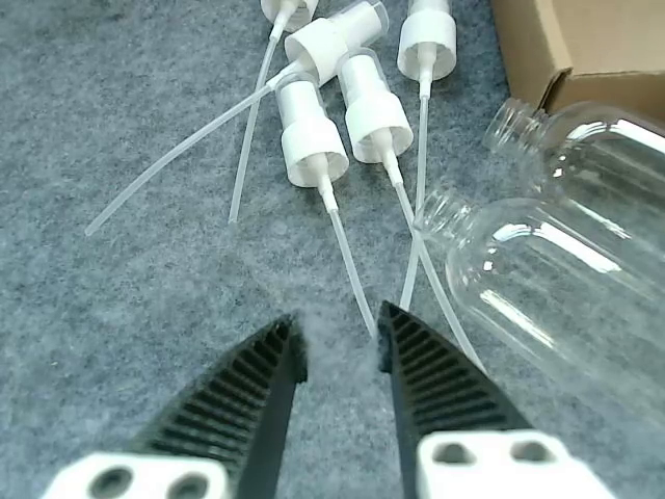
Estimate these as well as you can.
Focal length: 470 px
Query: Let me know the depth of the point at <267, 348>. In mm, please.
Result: 113
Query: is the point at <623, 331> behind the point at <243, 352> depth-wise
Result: Yes
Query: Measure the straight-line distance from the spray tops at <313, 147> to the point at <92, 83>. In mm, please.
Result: 111
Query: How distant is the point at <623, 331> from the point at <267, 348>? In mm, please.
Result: 114
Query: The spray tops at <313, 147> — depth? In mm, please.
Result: 164
